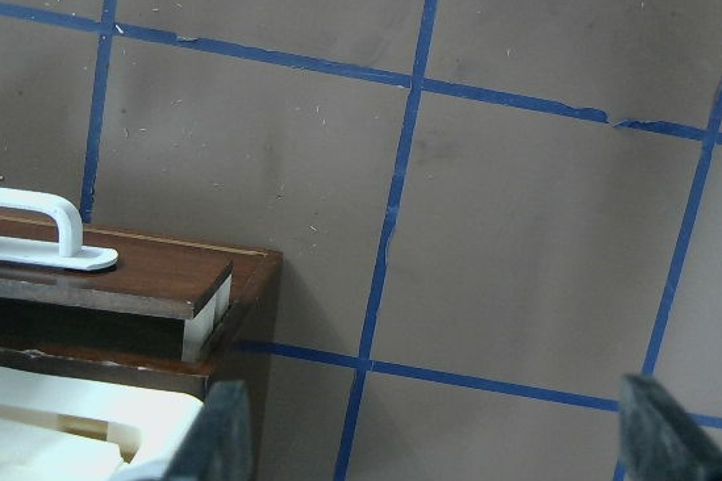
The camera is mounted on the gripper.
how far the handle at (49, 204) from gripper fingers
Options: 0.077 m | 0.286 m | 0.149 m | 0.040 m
0.286 m
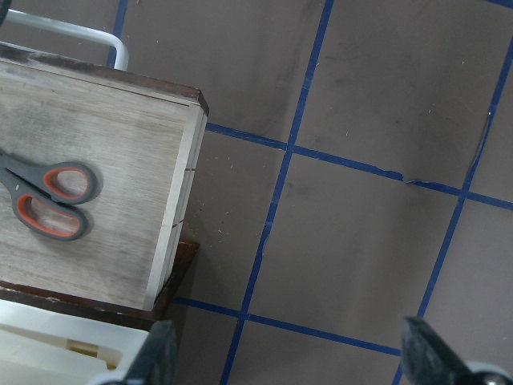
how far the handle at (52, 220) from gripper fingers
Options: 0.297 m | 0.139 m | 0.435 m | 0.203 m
0.297 m
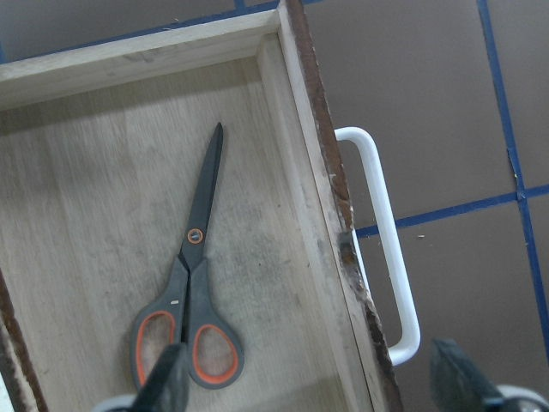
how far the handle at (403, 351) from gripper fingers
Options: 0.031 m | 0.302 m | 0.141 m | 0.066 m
0.141 m
